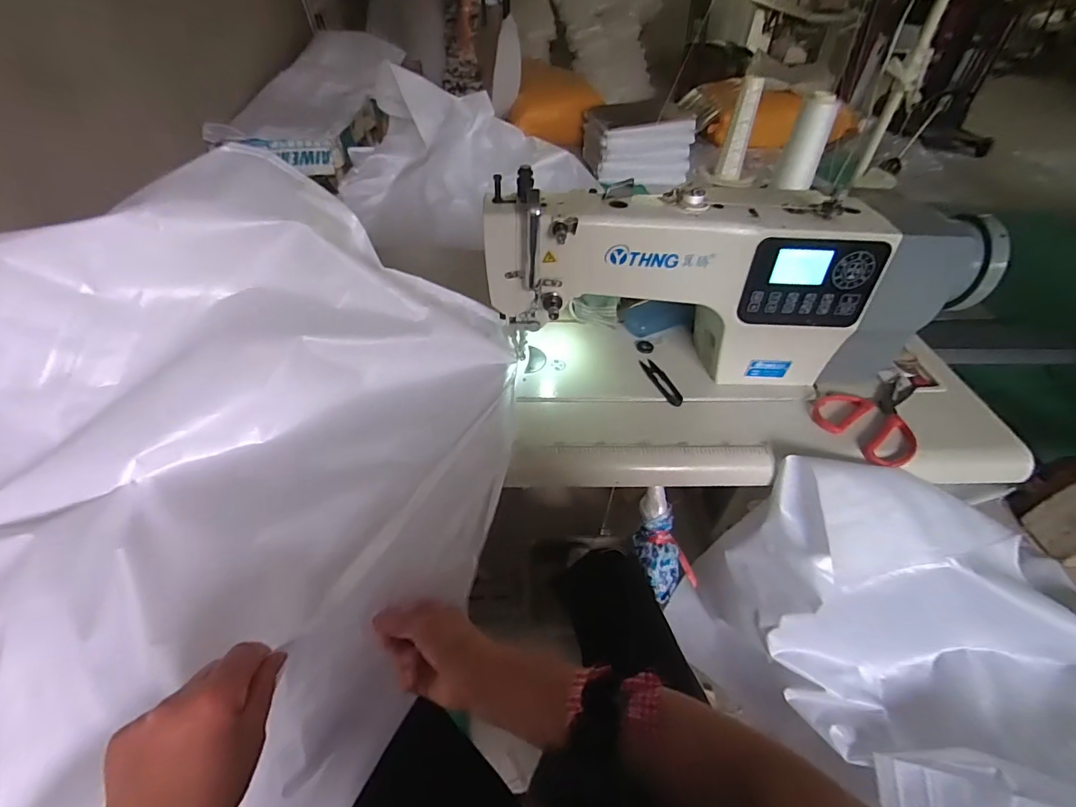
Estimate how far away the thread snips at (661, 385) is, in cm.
66.0
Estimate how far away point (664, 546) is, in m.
0.721
